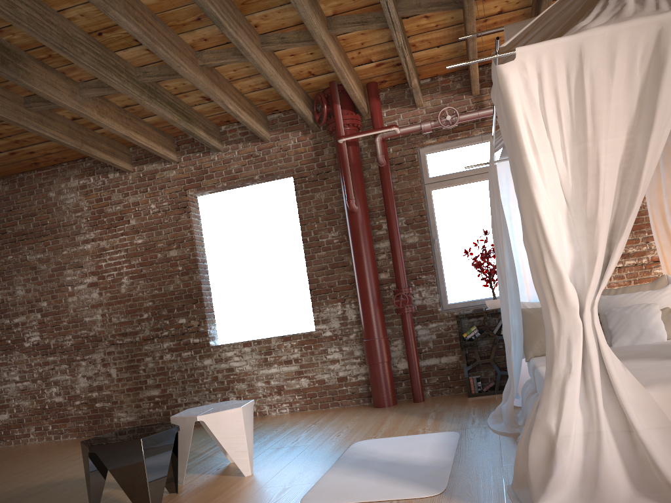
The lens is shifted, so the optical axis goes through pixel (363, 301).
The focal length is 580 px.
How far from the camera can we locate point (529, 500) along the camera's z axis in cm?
272

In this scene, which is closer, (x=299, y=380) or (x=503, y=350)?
(x=503, y=350)

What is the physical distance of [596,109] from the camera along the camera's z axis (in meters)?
2.50

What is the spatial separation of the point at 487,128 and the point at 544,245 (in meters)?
3.84

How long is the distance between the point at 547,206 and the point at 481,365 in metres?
3.75

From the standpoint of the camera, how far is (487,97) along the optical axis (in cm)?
604

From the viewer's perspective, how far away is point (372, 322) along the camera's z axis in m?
6.01

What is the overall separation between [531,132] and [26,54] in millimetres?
4206

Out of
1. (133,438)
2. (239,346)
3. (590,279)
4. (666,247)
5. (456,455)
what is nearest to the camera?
(590,279)

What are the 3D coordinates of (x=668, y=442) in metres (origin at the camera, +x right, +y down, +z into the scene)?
(1.31, 0.61, 2.48)

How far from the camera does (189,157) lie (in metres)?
6.75

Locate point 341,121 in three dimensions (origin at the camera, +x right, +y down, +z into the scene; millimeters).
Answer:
(-238, -1837, 5896)

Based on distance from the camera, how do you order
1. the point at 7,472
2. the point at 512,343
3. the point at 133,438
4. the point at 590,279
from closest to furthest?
the point at 590,279 < the point at 133,438 < the point at 512,343 < the point at 7,472

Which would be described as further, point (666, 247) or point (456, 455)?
point (666, 247)

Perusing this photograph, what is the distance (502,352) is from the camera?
238 inches

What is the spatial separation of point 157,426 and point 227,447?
52 centimetres

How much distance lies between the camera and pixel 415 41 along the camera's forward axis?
17.5 ft

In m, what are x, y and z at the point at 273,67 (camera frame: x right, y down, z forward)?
(-0.81, -2.07, 5.10)

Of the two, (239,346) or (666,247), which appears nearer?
(666,247)

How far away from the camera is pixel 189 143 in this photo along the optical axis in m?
6.74

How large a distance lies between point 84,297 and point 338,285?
320 cm

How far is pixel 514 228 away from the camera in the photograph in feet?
15.8

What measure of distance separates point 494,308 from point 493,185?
1772 mm
